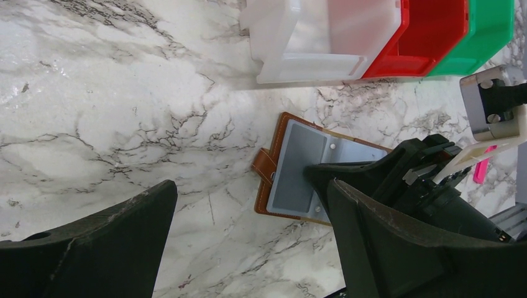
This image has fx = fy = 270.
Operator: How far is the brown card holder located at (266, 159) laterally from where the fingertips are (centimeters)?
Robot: right: 0.8 cm
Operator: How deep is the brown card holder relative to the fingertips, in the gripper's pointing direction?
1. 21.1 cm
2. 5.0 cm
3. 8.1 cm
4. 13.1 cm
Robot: 3
